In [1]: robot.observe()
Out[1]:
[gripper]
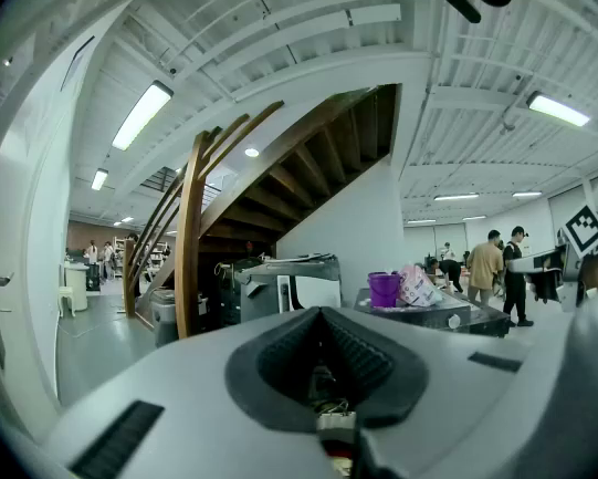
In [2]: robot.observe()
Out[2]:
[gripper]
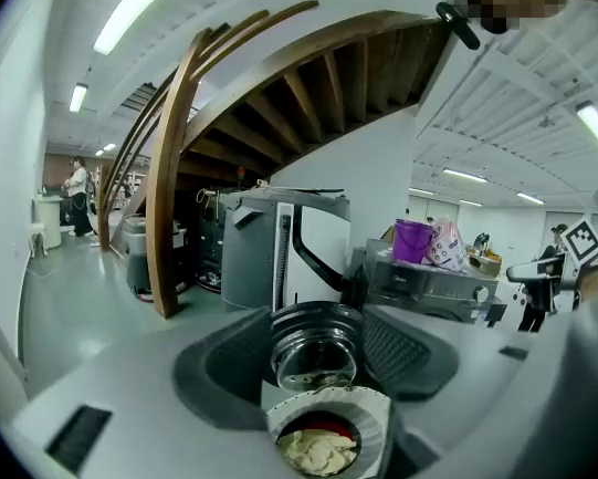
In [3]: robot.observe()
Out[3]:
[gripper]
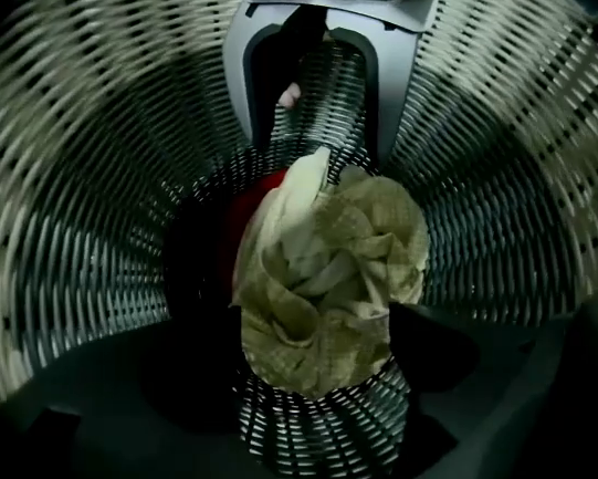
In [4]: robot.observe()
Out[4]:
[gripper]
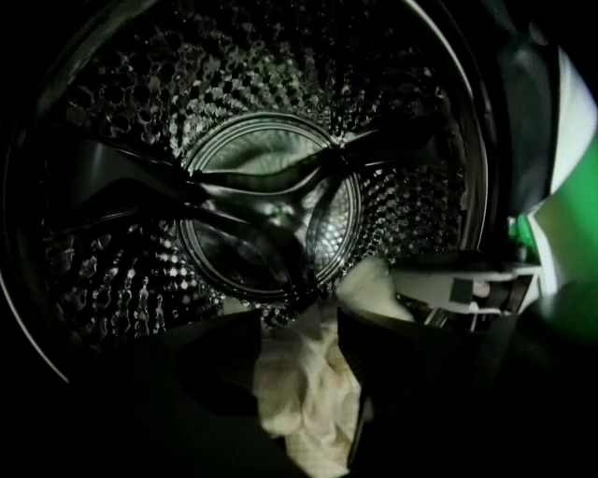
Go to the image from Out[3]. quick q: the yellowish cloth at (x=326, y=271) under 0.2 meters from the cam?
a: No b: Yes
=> b: Yes
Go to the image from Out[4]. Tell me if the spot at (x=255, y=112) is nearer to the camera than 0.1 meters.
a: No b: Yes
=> a: No
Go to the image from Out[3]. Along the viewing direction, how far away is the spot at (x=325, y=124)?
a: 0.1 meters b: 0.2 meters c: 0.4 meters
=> b: 0.2 meters
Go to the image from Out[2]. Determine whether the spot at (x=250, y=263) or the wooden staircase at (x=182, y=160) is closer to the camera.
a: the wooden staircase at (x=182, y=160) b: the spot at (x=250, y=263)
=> b: the spot at (x=250, y=263)
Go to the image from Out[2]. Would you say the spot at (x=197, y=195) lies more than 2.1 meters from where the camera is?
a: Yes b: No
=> b: No
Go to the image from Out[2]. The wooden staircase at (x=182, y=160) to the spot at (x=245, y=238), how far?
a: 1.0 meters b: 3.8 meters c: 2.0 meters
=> a: 1.0 meters
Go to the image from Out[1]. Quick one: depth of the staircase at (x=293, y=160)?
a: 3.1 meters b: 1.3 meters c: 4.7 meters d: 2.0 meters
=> b: 1.3 meters
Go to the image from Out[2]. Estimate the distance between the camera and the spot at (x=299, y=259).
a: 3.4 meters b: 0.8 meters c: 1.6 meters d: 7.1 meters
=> b: 0.8 meters
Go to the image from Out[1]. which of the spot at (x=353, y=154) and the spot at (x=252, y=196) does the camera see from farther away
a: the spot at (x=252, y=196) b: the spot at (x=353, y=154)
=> b: the spot at (x=353, y=154)
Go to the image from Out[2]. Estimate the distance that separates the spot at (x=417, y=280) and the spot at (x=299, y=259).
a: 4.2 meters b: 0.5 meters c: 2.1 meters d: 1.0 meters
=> b: 0.5 meters
